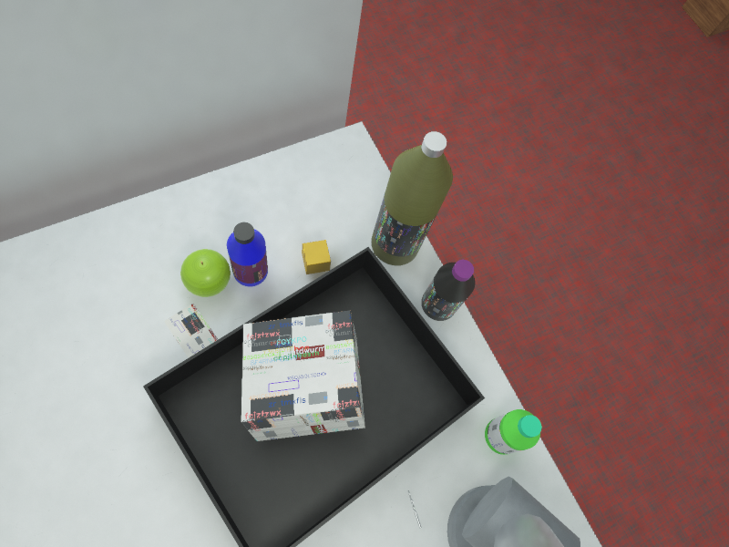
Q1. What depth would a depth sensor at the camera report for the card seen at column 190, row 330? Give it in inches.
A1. 36.4 inches.

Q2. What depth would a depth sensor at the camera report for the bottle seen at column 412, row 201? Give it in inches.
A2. 31.7 inches.

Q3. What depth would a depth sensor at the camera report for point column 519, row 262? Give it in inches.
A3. 73.0 inches.

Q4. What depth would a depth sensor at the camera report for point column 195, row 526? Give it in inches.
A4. 32.3 inches.

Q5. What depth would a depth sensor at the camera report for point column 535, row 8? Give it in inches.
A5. 90.5 inches.

